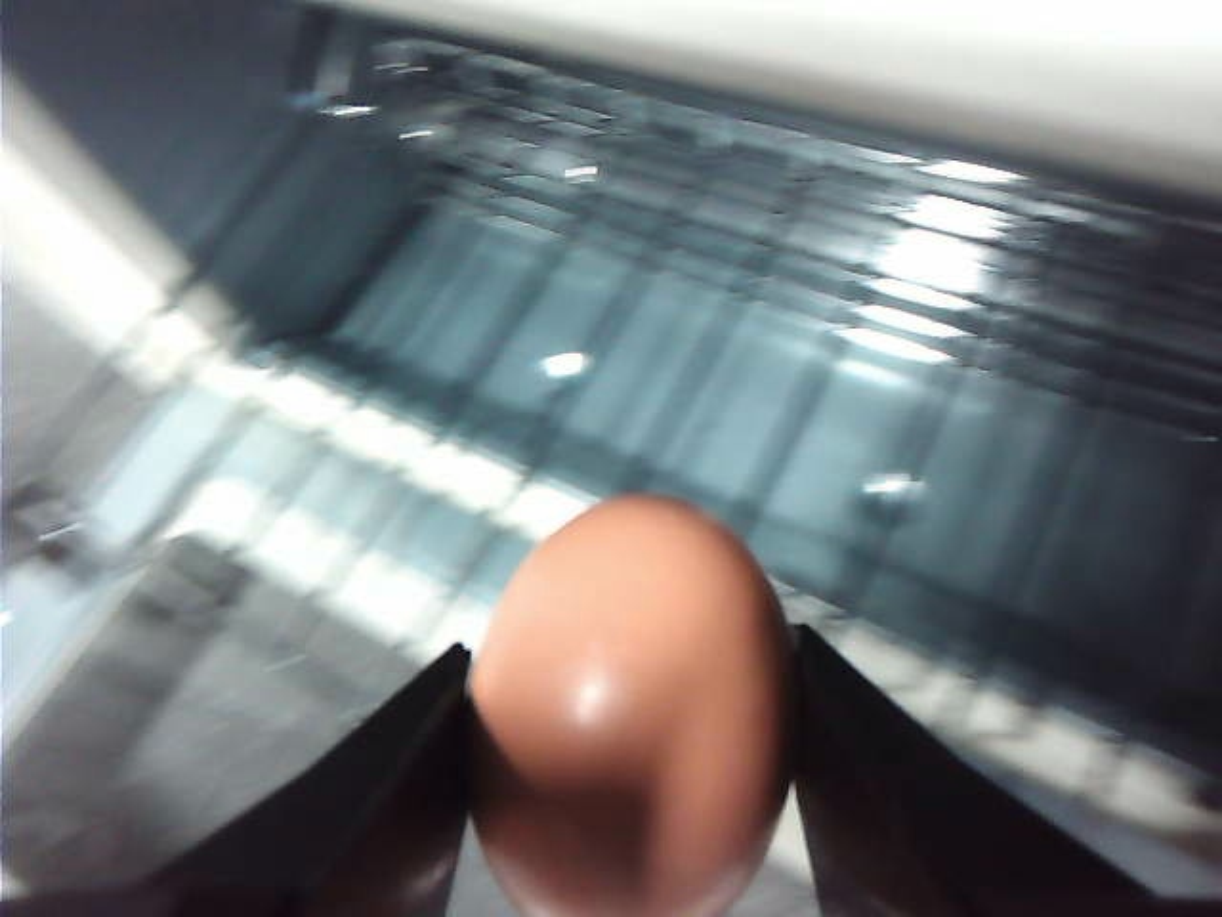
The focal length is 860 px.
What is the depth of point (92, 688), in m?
0.263
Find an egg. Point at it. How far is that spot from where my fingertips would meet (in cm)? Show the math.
Where the fingertips would meet: at (633, 662), depth ≈ 12.3 cm
Egg: at (631, 679), depth ≈ 9.4 cm
Ahead = object depth − fingertip depth = 9.4 − 12.3 = -2.9 cm
Right of the fingertips ≈ 0.0 cm
Down from the fingertips ≈ -0.5 cm
Total distance = √(ahead² + right² + down²) = √((-2.9)² + 0.0² + (-0.5)²) = 2.9 cm
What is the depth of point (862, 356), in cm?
24.7
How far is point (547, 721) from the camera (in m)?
0.095
